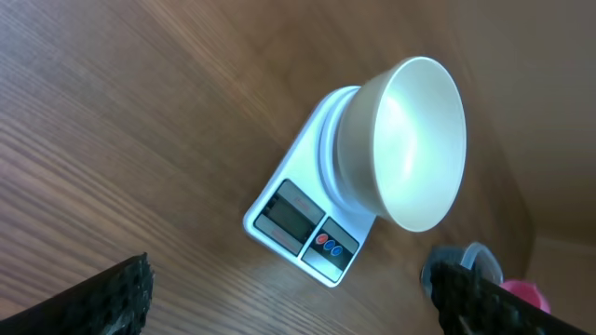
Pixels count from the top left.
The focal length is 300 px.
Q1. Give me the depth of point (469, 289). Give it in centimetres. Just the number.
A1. 8.0

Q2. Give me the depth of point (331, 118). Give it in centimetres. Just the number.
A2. 30.8

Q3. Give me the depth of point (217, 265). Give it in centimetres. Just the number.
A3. 27.9

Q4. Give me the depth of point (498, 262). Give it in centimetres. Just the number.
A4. 71.2

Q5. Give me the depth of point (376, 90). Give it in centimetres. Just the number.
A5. 25.7

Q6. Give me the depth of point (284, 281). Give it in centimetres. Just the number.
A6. 32.6

